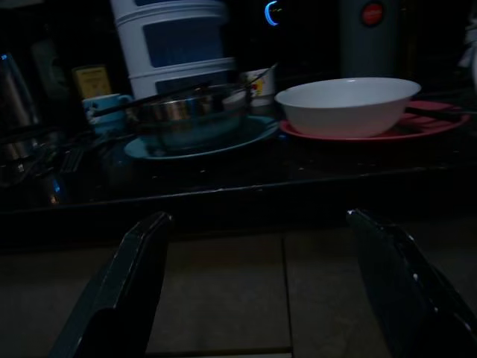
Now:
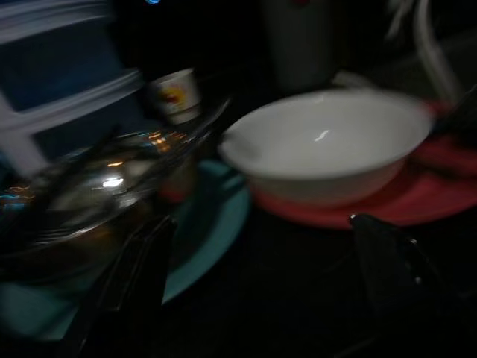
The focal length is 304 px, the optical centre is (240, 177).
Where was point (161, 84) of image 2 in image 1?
[248, 73]
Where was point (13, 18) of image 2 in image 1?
[167, 9]
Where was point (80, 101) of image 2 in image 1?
[190, 67]
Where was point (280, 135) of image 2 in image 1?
[312, 101]
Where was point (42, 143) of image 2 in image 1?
[158, 89]
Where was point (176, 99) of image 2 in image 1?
[256, 86]
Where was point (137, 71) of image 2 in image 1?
[232, 58]
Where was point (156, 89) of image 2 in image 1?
[244, 76]
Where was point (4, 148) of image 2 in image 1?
[138, 89]
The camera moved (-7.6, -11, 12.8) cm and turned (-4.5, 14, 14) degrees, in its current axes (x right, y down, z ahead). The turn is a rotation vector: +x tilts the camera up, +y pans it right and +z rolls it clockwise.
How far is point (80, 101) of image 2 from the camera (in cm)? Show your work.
In image 1: (190, 67)
Lens distortion: small
With the camera's turn undone = (190, 67) rotated by (4.5, -14, -14) degrees = (74, 55)
Disparity in y = 55 − 101 = -46 px
Pixels from centre = 55 − 177 = -122 px
Depth = (focal length × move down − pixels from centre × move ahead) ÷ disparity = (304 × (-11) − (-122) × 12.8) ÷ (-46) = (-3344 − (-1561.6)) ÷ (-46) = -1782.4 ÷ (-46) = 38.7 cm
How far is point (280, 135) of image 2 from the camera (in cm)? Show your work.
In image 1: (312, 101)
Lens distortion: small
With the camera's turn undone = (312, 101) rotated by (4.5, -14, -14) degrees = (215, 71)
Disparity in x = 215 − 280 = -65 px
Pixels from centre = 215 − 240 = -25 px
Depth = (focal length × move right − pixels from centre × move ahead) ÷ disparity = (304 × (-7.6) − (-25) × 12.8) ÷ (-65) = (-2310.4 − (-320)) ÷ (-65) = -1990.4 ÷ (-65) = 30.6 cm
